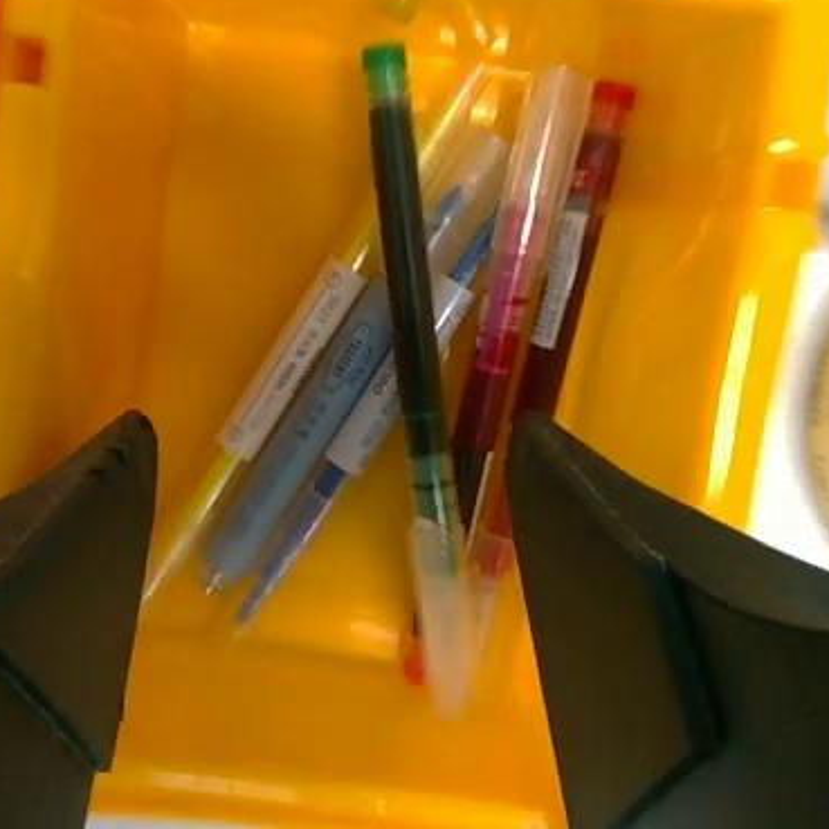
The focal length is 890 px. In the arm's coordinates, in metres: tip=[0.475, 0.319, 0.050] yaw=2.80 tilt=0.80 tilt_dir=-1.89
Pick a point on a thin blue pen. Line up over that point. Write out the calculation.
Thin blue pen: at (365, 430)
Going straight down, the gripper lands at: (338, 393)
Error right in the image ≈ 0.006 m
Error up in the image ≈ -0.008 m
Image right, in the arm's axes = (cos(yaw), sin(yaw)) = (cos(2.80), sin(2.80)) = (-0.942, 0.335)
Image up, in the arm's axes = (-sin(yaw), cos(yaw)) = (-0.335, -0.942)
Move = error right * image right + error up * image up = 0.006 * (-0.942, 0.335) + (-0.008) * (-0.335, -0.942) = (-0.003, 0.010) m
Goal = tip + move = (0.475, 0.319) + (-0.003, 0.010) = (0.472, 0.329) m
Distance to move = sqrt((-0.003)^2 + 0.010^2) = 0.010 m
Lined up to begin with (within 0.02 m)? 0.010 < 0.02, so yes
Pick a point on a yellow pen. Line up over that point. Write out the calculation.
Yellow pen: at (340, 279)
Going straight down, the gripper lands at: (338, 393)
Error right in the image ≈ 0.001 m
Error up in the image ≈ 0.025 m
Image right, in the arm's axes = (cos(yaw), sin(yaw)) = (cos(2.80), sin(2.80)) = (-0.942, 0.335)
Image up, in the arm's axes = (-sin(yaw), cos(yaw)) = (-0.335, -0.942)
Move = error right * image right + error up * image up = 0.001 * (-0.942, 0.335) + 0.025 * (-0.335, -0.942) = (-0.009, -0.023) m
Goal = tip + move = (0.475, 0.319) + (-0.009, -0.023) = (0.466, 0.296) m
Distance to move = sqrt((-0.009)^2 + (-0.023)^2) = 0.025 m
Lined up to begin with (within 0.02 m)? 0.025 >= 0.02, so no
